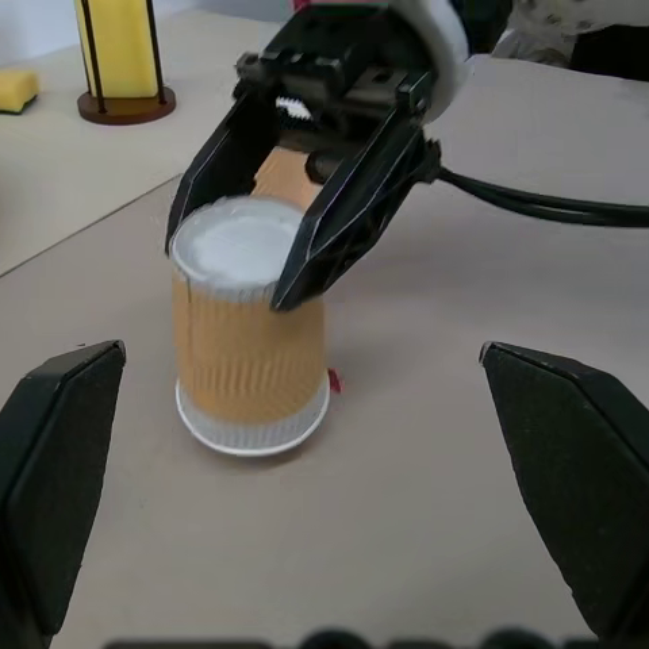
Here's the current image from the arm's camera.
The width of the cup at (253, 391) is 6 centimetres.
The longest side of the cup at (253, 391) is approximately 10 centimetres.
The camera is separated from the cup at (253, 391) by 21 centimetres.
